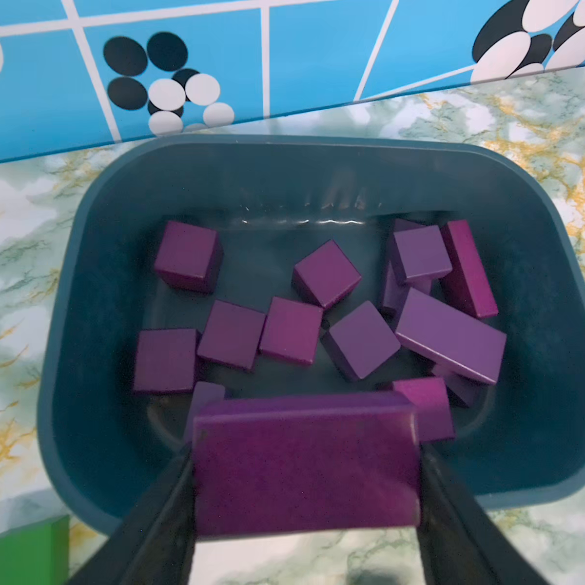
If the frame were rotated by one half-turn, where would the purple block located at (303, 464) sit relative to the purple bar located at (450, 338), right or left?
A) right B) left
A
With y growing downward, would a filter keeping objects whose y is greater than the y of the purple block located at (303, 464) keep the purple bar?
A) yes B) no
B
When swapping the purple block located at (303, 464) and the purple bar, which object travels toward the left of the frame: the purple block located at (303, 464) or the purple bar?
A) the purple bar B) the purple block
A
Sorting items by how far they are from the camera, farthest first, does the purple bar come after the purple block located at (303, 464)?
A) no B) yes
A
